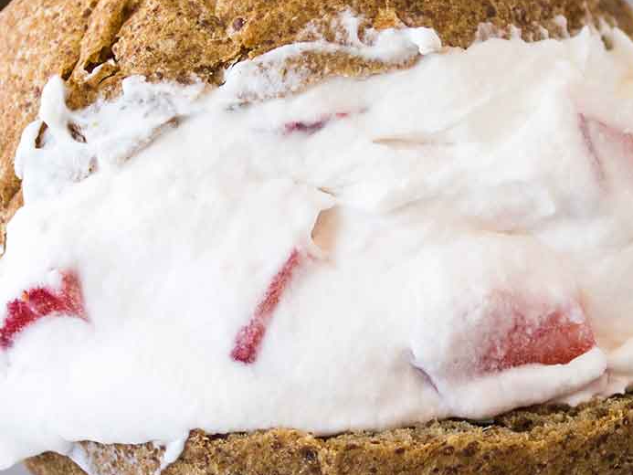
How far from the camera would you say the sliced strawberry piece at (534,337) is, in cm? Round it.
31 cm
